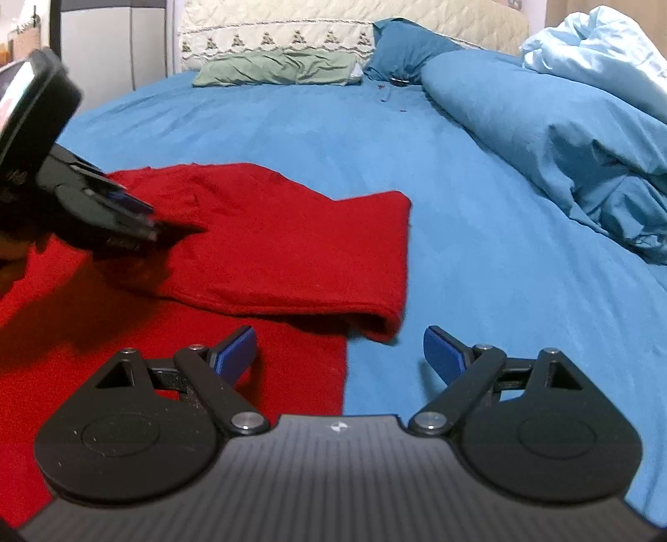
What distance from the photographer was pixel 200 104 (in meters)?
0.67

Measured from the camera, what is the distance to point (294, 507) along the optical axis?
0.120 feet

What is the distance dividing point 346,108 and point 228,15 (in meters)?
1.12

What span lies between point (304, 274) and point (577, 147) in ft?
1.22

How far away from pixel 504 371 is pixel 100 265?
255mm

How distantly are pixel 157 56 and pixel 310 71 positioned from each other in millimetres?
1046

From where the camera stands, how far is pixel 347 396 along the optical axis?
0.459ft

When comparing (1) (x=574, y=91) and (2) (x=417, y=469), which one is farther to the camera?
(1) (x=574, y=91)

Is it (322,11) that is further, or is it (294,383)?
(322,11)

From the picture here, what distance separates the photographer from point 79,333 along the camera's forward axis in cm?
14.0

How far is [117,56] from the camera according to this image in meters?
0.90

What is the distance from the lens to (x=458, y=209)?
316mm

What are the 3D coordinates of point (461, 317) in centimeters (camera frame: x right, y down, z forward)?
(8.1, 3.6, 19.0)

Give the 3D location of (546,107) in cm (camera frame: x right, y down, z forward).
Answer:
(29.2, -21.8, 32.0)

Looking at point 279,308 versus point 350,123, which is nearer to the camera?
point 279,308

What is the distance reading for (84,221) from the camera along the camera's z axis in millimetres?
124

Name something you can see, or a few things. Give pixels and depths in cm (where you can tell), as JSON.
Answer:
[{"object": "rolled blue duvet", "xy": [542, 126], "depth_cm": 30.9}, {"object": "quilted headboard", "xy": [292, 20], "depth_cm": 109.9}, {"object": "blue sheet", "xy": [458, 208], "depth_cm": 31.9}, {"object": "pale blue cloth", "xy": [596, 51]}, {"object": "green pillow", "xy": [274, 66], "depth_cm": 94.9}]

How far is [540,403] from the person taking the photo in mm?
55
